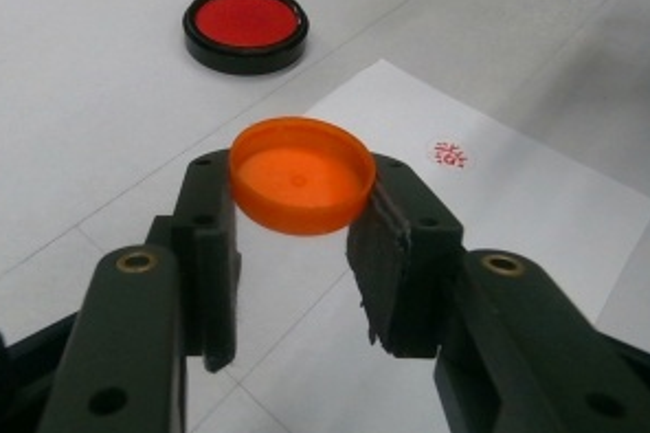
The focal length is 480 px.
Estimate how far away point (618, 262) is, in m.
0.189
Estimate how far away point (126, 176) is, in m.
0.204
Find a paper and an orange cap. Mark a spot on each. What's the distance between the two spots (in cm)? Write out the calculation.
Paper: pixel (536, 207), depth ≈ 20.4 cm
Orange cap: pixel (301, 165), depth ≈ 11.0 cm
Gap across the image ≈ 11.0 cm
Depth gap = 20.4 − 11.0 = 9.4 cm
Straight-line distance = √(gap across the image² + depth gap²) = √(11.0² + 9.4²) = 14.5 cm
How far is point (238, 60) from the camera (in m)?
0.240
